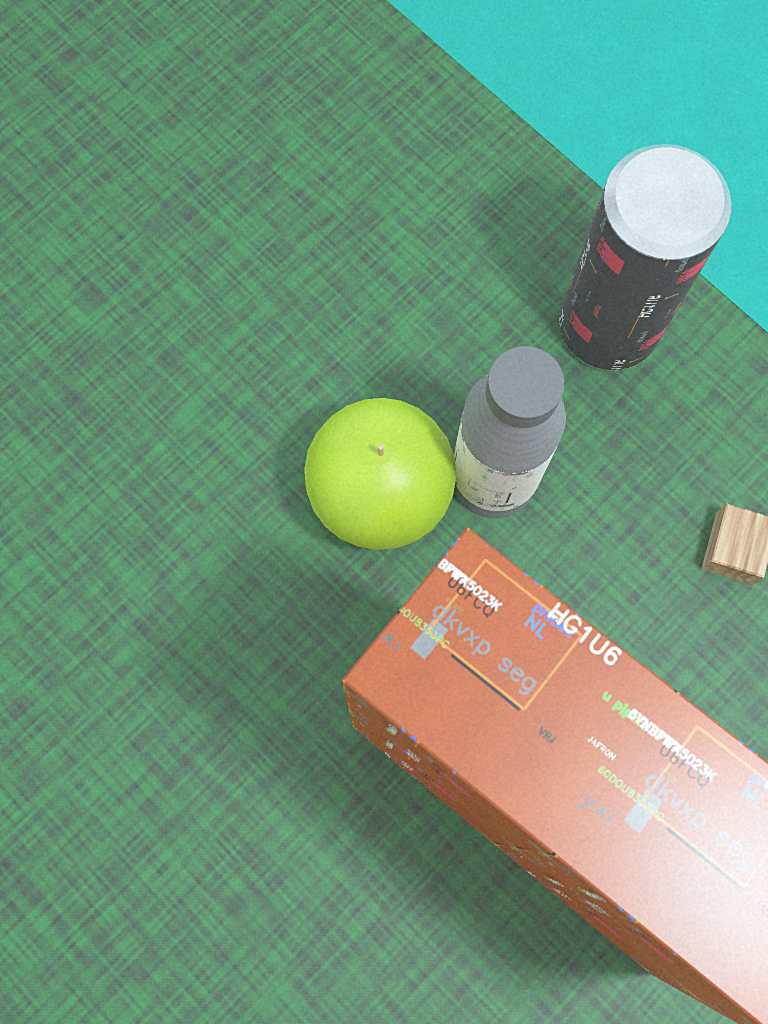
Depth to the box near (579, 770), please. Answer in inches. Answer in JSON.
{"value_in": 14.5}
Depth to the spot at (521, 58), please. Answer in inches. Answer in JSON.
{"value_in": 59.9}
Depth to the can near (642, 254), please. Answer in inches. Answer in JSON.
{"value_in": 19.3}
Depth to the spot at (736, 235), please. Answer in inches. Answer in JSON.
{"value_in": 57.6}
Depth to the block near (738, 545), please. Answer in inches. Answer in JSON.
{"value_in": 22.5}
